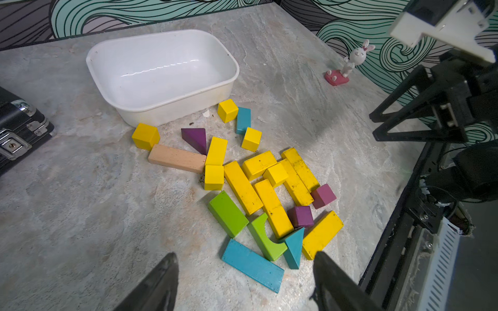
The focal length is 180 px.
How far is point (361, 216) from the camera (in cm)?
33.8
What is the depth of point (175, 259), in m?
0.091
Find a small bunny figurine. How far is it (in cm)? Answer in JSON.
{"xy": [353, 57], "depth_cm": 49.3}
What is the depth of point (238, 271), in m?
0.251
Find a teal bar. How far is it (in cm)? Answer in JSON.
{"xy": [251, 265], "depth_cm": 24.7}
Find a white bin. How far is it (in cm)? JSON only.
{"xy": [175, 107], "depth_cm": 30.2}
